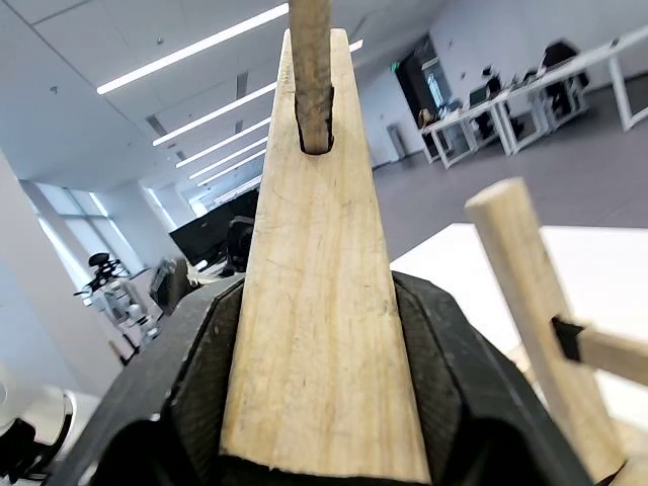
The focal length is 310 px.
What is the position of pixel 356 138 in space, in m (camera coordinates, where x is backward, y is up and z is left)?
(-0.113, 0.045, -0.013)

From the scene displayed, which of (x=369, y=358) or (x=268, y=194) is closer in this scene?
(x=369, y=358)

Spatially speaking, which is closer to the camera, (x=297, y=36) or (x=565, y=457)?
(x=565, y=457)

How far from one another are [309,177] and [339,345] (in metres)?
0.057

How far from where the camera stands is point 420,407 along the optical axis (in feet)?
0.211

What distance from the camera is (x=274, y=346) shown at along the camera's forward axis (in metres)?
0.073

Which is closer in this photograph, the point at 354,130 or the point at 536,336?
the point at 354,130

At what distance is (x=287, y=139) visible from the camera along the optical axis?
11.6 cm

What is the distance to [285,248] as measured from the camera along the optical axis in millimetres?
90

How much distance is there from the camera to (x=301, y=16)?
0.261ft

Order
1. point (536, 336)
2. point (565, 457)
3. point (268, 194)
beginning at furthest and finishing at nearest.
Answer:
point (536, 336) → point (268, 194) → point (565, 457)

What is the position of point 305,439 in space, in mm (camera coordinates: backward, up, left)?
(-61, -35, 3)

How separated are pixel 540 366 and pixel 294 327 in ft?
0.697

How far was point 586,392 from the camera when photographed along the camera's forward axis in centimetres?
20.5

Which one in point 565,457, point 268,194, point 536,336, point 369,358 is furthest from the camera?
point 536,336

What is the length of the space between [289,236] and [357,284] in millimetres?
26

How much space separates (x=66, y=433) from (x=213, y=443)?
315 mm

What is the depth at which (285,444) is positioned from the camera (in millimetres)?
61

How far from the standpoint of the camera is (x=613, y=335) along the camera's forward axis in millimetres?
174

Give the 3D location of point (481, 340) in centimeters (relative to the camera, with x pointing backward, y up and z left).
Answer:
(-6.1, -1.6, -3.2)

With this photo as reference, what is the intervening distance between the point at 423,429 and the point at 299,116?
0.309 ft

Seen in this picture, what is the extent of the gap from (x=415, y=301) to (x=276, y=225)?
47mm

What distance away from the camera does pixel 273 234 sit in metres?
0.093
